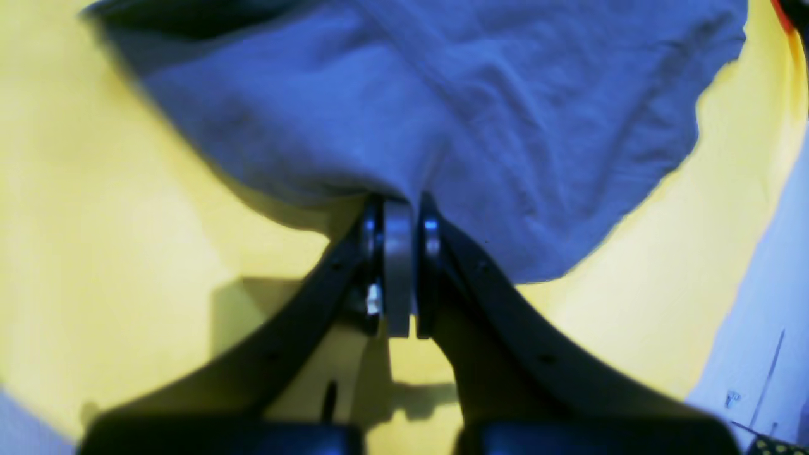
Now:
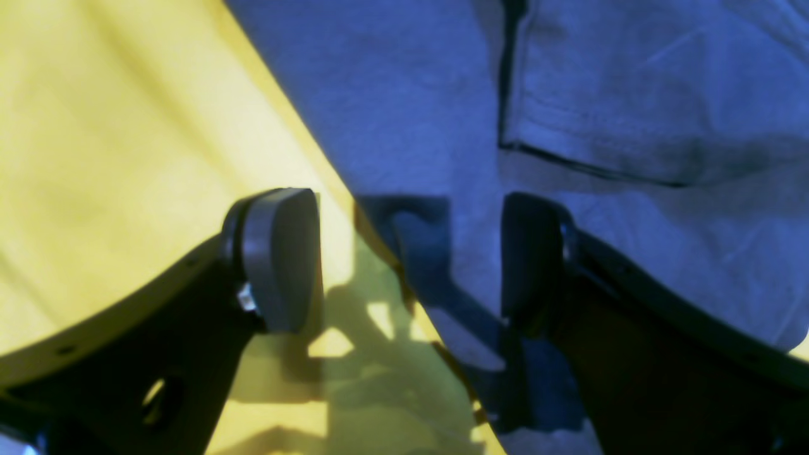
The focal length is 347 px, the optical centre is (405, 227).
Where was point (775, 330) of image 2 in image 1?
[617, 154]
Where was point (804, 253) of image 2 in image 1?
[619, 105]
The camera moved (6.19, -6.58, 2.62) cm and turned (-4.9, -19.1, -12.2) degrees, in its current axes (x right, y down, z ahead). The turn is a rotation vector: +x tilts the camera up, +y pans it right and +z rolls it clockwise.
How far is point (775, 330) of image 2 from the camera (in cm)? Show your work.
Same point in image 1: (617, 154)
Lens distortion: small
Without the rotation = (617, 154) rotated by (4.9, 19.1, 12.2) degrees = (854, 170)
Disparity in y = 170 - 330 = -160 px
Pixels from centre = 170 - 227 = -57 px
Depth = (focal length * move down - pixels from centre * move ahead) / disparity = (347 * (-6.58) - (-57) * 2.62) / (-160) = (-2283.26 - (-149.34)) / (-160) = -2133.92 / (-160) = 13.3 cm
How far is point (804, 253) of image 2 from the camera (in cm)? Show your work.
Same point in image 1: (619, 105)
Lens distortion: too large to triangulate
Estimated depth ~ 12.7 cm
